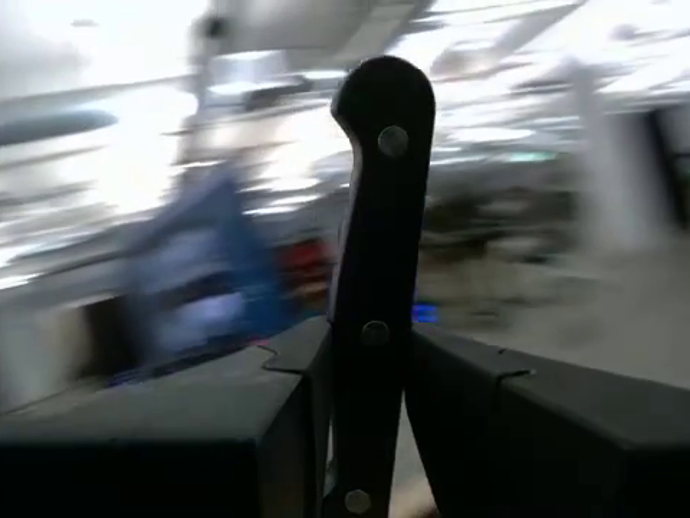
The camera is separated from pixel (370,300) by 0.1 m.
The camera is separated from pixel (433,288) by 5.4 m.
The camera is separated from pixel (247,330) by 1.0 m.
In camera coordinates, pixel (597,241) has a depth of 4.7 m.
The distance from the camera to pixel (115,203) is 4.3 m.
From the viewpoint of this photo, pixel (574,202) is 4.7 m away.
